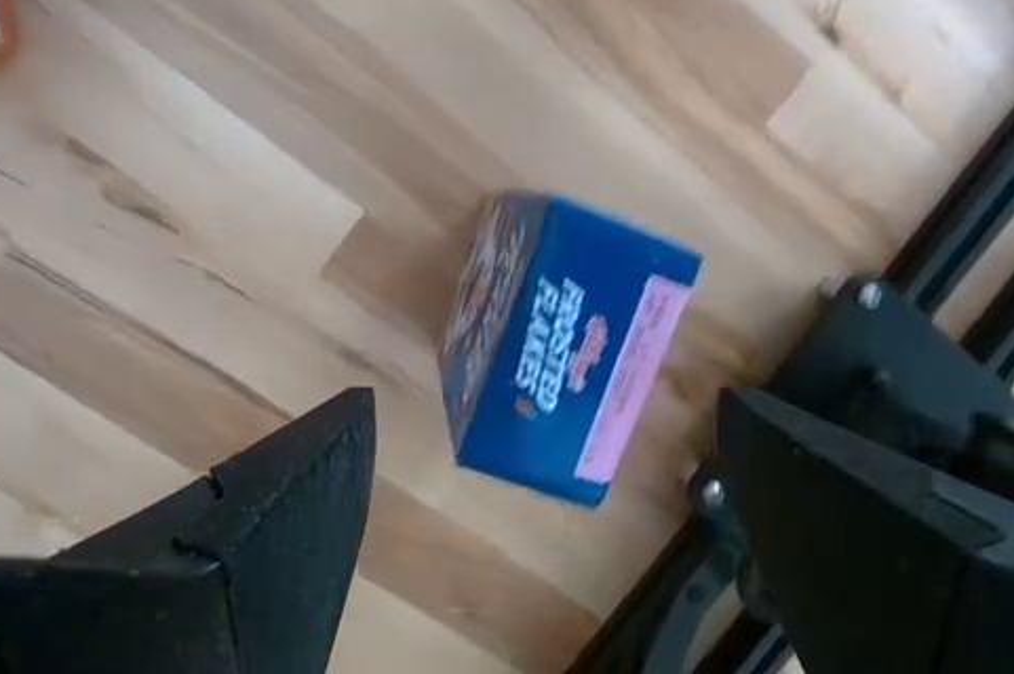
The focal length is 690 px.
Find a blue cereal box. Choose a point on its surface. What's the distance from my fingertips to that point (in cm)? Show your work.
Where the fingertips would meet: pixel (558, 413), depth ~ 10.9 cm
Blue cereal box: pixel (576, 283), depth ~ 17.1 cm
Ahead = object depth - fingertip depth = 17.1 - 10.9 = 6.2 cm
Right of the fingertips ~ 1.0 cm
Down from the fingertips ~ -2.2 cm
Distance = sqrt(ahead**2 + right**2 + down**2) = sqrt(6.2**2 + 1.0**2 + (-2.2)**2) = 6.7 cm
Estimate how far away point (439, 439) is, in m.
0.30
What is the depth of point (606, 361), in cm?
17.5
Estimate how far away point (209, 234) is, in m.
0.28
